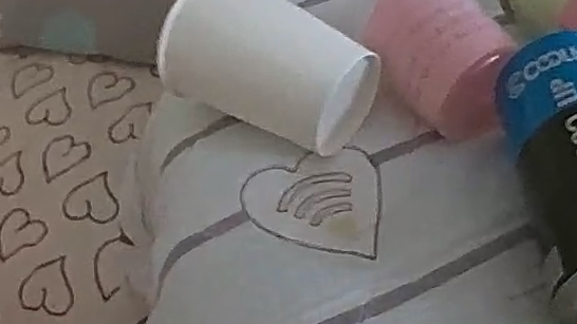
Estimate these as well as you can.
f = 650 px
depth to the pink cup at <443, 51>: 264 mm.
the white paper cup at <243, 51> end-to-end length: 104 mm.
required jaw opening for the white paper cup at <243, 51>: 59 mm.
